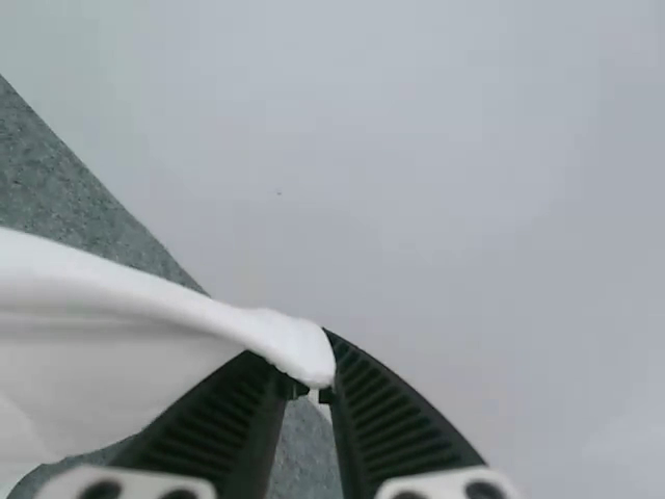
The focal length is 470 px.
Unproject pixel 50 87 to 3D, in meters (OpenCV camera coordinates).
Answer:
(-0.228, -0.127, 0.367)

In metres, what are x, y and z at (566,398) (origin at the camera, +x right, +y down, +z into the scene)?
(0.220, 0.146, 0.461)

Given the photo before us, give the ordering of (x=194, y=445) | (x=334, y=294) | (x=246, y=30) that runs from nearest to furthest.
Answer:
(x=194, y=445) → (x=246, y=30) → (x=334, y=294)

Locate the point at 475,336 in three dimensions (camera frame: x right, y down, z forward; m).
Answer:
(0.124, 0.081, 0.438)

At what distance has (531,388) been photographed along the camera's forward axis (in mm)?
462

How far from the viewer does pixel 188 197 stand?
15.95 inches

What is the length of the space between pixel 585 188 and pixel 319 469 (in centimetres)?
35.4

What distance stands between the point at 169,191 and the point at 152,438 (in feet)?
1.156

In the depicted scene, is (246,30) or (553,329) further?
(553,329)

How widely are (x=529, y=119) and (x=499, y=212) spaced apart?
7.4 cm

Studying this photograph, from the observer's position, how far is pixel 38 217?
328 mm

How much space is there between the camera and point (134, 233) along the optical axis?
0.391 meters

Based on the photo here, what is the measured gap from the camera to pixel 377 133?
34.4 cm

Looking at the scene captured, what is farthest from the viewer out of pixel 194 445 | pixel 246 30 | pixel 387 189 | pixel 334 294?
pixel 334 294

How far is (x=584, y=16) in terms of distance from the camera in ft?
0.930

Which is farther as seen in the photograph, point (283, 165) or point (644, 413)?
point (644, 413)

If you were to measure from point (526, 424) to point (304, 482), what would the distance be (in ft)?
0.776

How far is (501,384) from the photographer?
46.8cm

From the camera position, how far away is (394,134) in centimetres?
34.2

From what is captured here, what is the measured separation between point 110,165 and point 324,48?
0.212 meters

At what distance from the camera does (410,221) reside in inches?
14.99

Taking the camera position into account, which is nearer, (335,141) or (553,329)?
(335,141)

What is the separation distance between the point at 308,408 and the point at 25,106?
367mm
